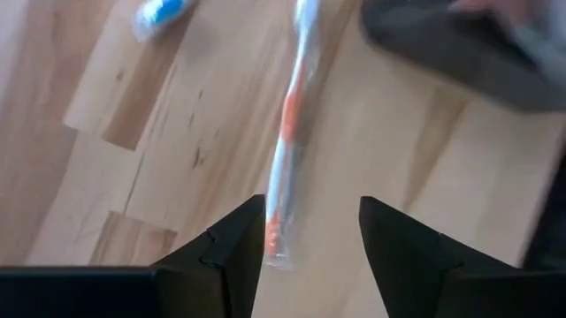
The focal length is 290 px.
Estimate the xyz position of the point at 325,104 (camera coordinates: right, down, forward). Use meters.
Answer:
(0.029, -0.042, 0.210)

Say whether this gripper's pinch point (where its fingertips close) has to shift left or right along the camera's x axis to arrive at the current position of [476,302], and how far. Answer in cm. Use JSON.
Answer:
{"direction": "right", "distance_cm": 2.2}

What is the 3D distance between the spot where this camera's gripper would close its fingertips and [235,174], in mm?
100

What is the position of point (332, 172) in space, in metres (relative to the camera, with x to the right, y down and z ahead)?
(0.035, 0.008, 0.214)

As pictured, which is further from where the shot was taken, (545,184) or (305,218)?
(545,184)

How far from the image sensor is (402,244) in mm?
70

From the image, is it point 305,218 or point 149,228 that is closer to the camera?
point 149,228

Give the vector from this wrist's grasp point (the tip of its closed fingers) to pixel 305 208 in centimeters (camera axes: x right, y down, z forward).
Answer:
(0.5, 1.5, 10.1)

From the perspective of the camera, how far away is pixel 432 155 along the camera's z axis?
0.232 m

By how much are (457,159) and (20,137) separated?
1.019ft

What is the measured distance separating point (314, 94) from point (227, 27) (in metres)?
0.075

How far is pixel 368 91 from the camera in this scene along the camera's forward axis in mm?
217

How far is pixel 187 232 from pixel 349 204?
119 mm

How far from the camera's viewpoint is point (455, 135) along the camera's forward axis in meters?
0.236

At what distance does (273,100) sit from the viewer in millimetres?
202

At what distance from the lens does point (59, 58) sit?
172mm

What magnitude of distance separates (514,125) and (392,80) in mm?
125

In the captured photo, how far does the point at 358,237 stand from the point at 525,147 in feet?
0.576

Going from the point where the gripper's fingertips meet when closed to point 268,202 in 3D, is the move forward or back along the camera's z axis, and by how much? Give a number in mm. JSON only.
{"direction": "forward", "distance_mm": 93}

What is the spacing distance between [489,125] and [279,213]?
0.195 m

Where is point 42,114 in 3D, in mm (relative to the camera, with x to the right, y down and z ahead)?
(-147, -29, 172)

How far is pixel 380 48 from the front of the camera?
8.56 inches

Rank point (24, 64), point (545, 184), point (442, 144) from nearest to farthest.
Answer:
1. point (24, 64)
2. point (442, 144)
3. point (545, 184)

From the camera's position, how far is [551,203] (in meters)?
0.261

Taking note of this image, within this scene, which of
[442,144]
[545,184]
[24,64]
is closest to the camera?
[24,64]

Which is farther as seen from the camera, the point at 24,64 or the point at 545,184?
the point at 545,184

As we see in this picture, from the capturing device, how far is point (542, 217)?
0.260 metres
